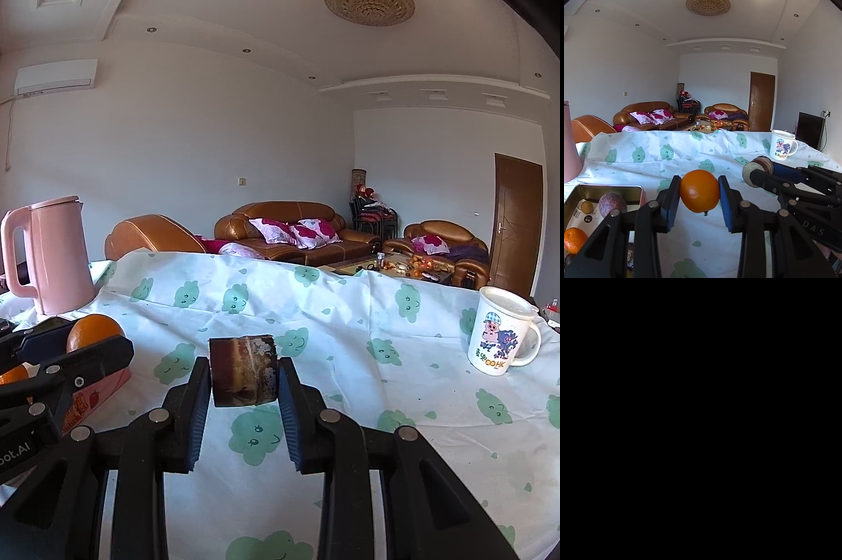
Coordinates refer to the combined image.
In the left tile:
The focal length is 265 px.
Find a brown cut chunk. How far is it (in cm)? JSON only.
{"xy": [244, 371], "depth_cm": 10.9}
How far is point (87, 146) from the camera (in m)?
1.82
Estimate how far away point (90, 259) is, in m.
2.16
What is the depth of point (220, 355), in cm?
11.3
